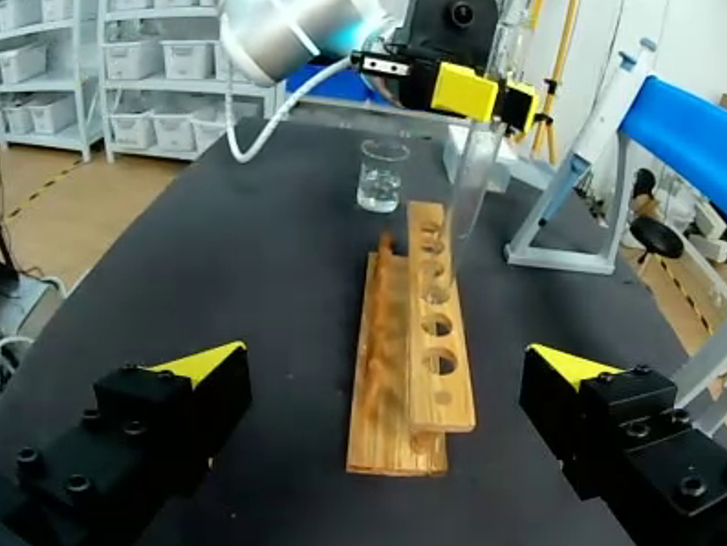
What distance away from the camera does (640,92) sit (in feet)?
0.908

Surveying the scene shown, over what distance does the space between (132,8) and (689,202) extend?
155.05 inches

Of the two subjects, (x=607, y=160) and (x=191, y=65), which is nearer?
(x=191, y=65)

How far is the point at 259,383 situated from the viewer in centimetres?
29.4

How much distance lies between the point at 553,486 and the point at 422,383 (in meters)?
0.149

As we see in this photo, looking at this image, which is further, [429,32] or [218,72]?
[218,72]

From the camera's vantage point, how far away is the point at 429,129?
84.19 inches

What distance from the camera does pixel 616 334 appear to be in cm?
36.6

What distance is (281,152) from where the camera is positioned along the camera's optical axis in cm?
64.3

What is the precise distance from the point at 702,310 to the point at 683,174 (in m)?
2.202

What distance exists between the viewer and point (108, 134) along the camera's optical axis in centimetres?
195.9

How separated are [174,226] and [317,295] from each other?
211mm

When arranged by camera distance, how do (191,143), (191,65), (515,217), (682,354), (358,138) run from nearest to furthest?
(682,354), (515,217), (358,138), (191,65), (191,143)

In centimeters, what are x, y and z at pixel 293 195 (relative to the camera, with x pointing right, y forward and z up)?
(-9.9, 53.1, 10.8)

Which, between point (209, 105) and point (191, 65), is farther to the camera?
point (209, 105)

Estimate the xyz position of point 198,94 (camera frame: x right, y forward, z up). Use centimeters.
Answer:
(-105.9, 208.2, 107.7)

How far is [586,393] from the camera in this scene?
0.069 meters

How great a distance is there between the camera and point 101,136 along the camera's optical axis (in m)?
2.104

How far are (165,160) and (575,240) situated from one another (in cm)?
236.6

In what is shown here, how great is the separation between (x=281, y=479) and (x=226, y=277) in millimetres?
219

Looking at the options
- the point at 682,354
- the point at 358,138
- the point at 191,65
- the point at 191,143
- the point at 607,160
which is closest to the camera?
the point at 682,354

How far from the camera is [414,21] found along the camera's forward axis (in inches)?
9.23

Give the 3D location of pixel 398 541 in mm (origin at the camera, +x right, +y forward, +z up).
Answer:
(19, 206, -176)
